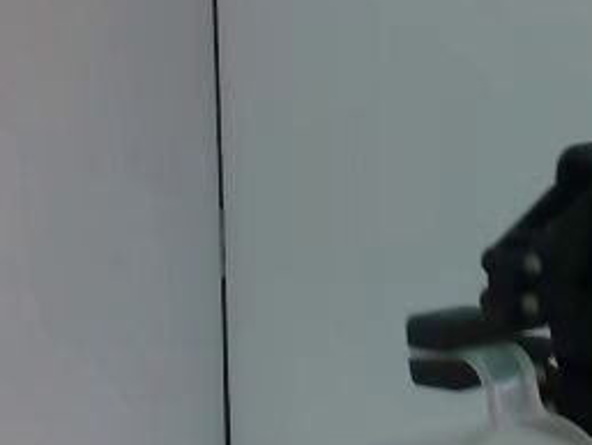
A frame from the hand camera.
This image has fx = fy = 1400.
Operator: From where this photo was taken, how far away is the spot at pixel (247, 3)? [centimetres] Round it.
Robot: approximately 91 centimetres
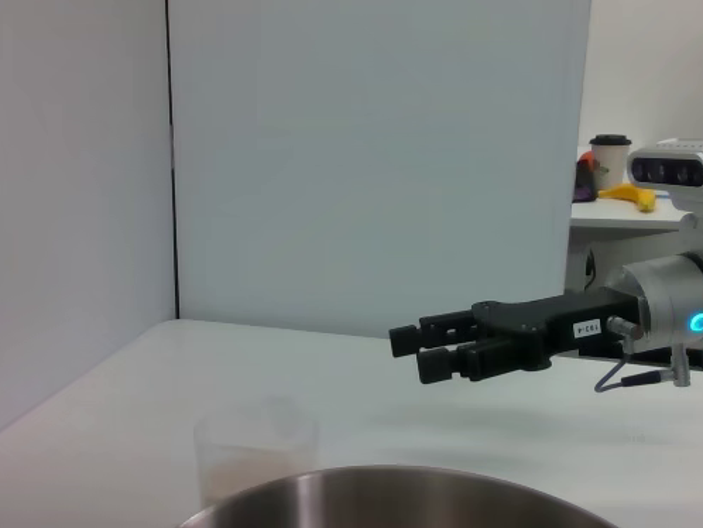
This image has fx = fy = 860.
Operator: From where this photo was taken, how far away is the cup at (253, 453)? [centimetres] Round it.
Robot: approximately 47 centimetres
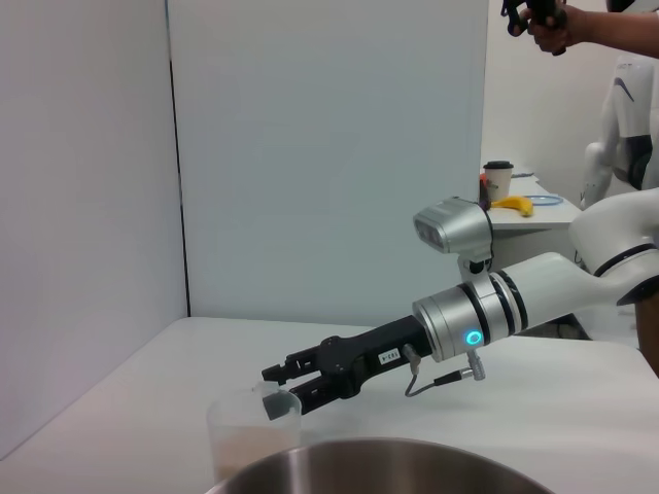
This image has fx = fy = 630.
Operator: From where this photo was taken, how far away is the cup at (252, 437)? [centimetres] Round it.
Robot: approximately 45 centimetres
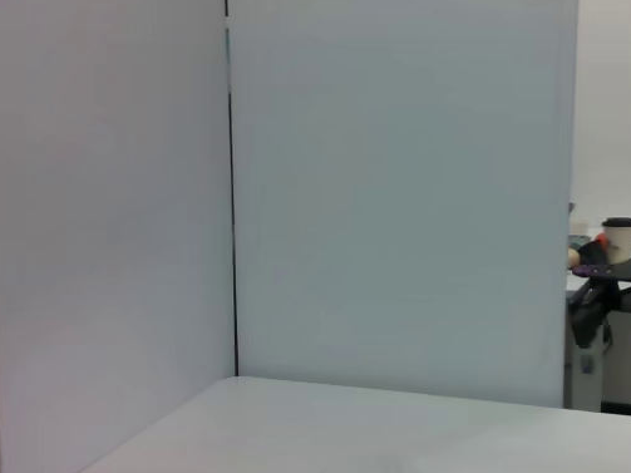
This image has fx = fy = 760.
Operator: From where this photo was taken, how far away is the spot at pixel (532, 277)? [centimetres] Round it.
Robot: approximately 86 centimetres
